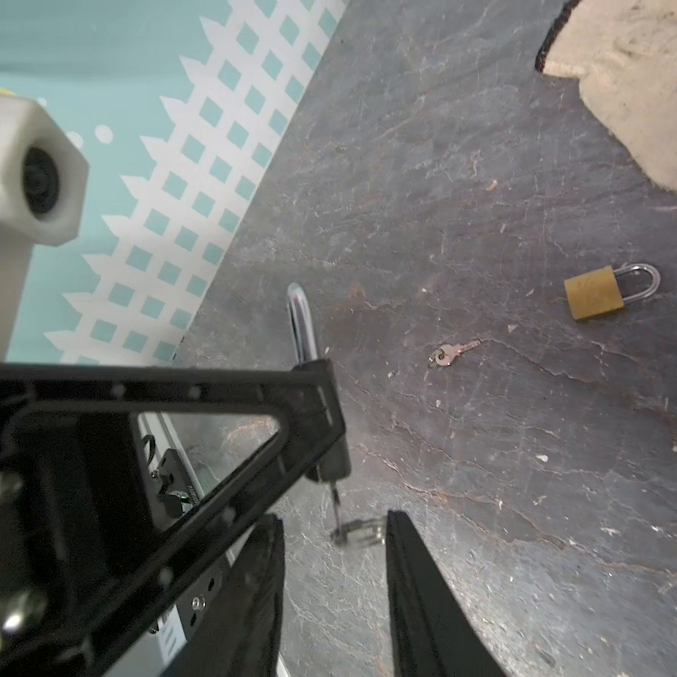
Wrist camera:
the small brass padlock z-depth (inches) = 8.3
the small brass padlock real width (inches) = 0.9
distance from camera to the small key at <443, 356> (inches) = 10.7
